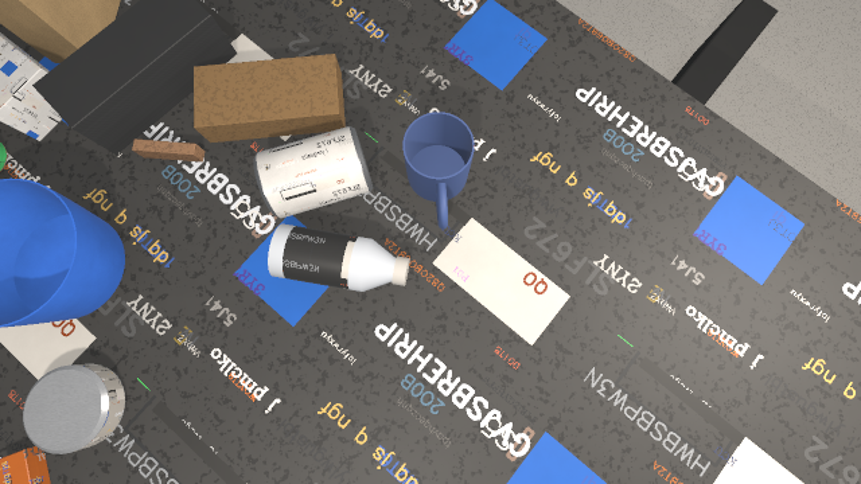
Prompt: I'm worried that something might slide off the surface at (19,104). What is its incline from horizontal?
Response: 90 degrees.

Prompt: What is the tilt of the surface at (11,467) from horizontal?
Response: 0 degrees.

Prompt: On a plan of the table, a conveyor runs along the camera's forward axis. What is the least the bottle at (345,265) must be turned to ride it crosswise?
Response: 10 degrees.

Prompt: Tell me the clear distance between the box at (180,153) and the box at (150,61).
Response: 1.6 cm.

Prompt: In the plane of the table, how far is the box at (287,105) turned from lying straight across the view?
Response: 6 degrees.

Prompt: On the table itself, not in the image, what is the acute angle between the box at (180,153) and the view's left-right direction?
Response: 5 degrees.

